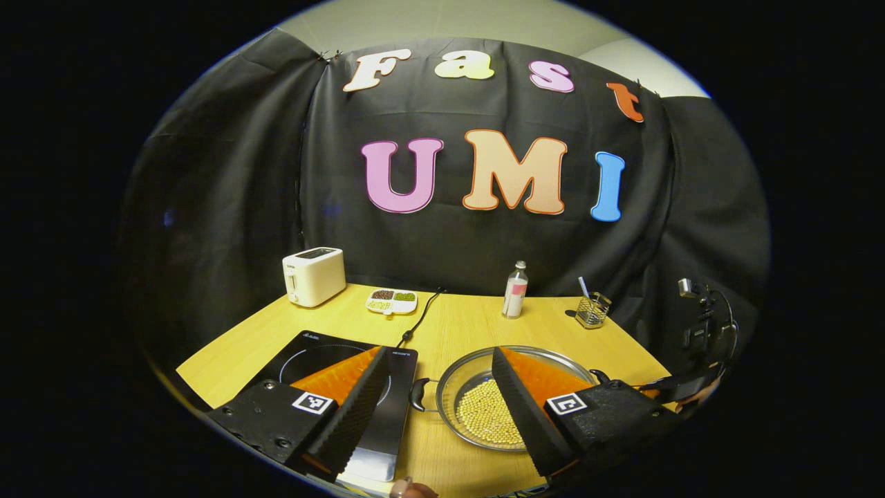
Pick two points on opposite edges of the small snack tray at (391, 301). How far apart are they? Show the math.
Physical size ≈ 16.0 cm
Edge pixels: (366, 301), (417, 301)
Apparent size = 417 - 366 = 51 px
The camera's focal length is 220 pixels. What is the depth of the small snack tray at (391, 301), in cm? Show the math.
Distance from the camera = focal length · physical size / apparent size = 220 · 16.0 / 51 = 69.0 cm
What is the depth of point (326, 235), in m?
0.847
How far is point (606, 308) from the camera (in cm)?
51.2
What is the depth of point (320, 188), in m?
0.798
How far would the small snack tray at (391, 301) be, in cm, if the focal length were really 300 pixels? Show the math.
Distance from the camera = focal length · physical size / apparent size = 300 · 16.0 / 51 = 94.1 cm
